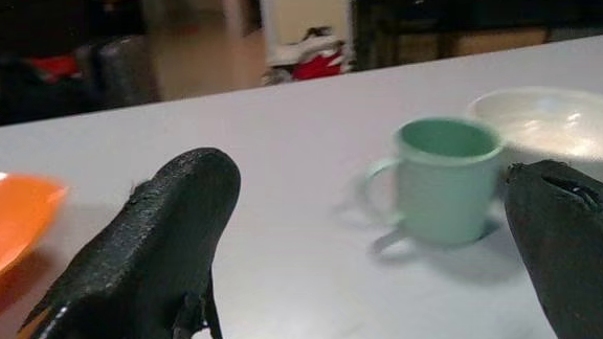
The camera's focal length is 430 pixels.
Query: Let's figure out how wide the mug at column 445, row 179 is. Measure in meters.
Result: 0.093 m
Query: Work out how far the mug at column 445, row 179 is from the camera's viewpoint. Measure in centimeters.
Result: 31.6 cm
